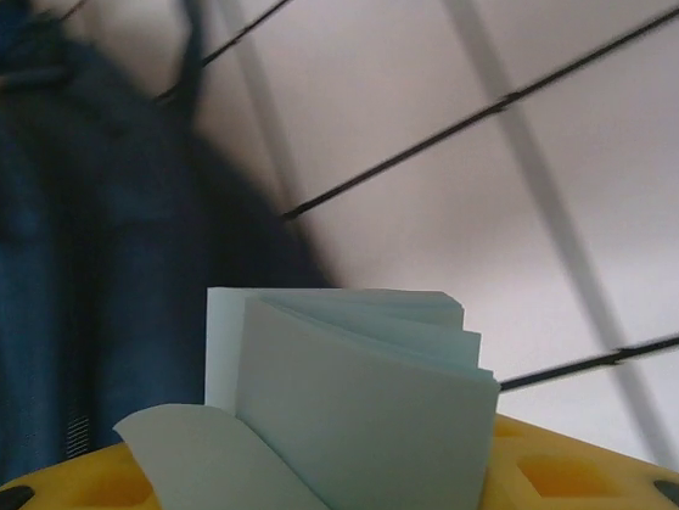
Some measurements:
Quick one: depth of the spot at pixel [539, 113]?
7.0 inches
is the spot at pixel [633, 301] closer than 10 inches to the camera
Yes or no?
yes
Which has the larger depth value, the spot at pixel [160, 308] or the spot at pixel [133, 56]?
the spot at pixel [133, 56]
